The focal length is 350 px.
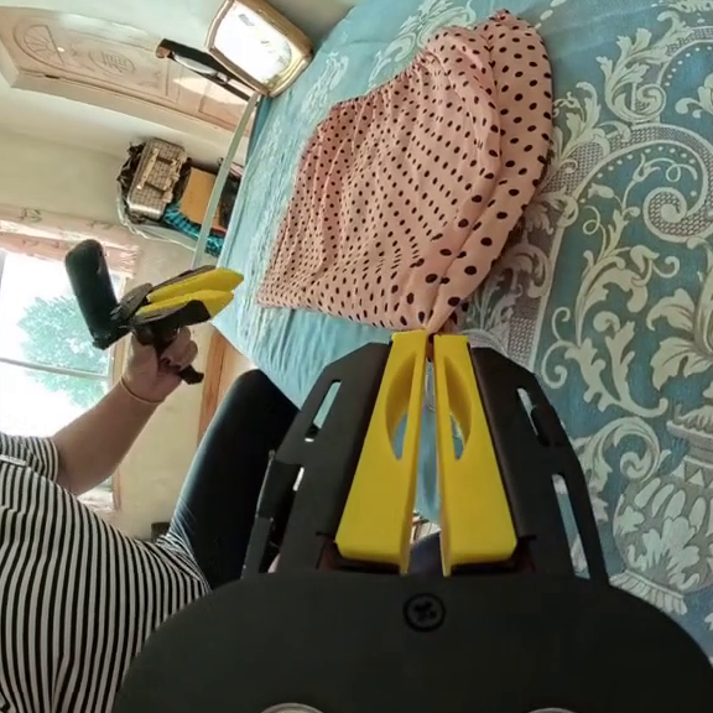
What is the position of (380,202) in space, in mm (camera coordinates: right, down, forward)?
(27, -209, 444)

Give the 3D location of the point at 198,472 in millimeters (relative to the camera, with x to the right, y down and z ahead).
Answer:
(-356, 252, 718)

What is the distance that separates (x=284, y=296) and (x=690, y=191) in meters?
0.628

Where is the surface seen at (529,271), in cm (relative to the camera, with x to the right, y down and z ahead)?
(14.2, -7.2, 25.9)

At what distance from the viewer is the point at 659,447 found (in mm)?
155

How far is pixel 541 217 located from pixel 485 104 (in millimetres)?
141

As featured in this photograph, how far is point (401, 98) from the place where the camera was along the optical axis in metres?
0.458

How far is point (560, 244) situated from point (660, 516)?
21.6cm

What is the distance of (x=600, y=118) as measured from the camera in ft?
0.662

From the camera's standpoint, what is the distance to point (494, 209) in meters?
0.262

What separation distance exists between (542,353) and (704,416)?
0.127 meters

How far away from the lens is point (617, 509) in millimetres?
169

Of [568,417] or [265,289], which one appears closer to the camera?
[568,417]

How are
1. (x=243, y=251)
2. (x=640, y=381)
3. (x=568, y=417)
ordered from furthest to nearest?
(x=243, y=251)
(x=568, y=417)
(x=640, y=381)

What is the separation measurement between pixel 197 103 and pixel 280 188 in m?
2.027

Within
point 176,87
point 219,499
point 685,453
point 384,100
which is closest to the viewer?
point 685,453

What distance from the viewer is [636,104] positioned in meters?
0.174

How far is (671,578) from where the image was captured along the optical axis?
0.413 feet

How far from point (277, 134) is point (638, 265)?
4.504 feet

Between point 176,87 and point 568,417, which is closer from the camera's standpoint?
point 568,417

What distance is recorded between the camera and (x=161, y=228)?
120.04 inches

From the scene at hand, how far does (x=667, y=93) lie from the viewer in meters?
0.148

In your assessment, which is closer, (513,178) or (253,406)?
(513,178)
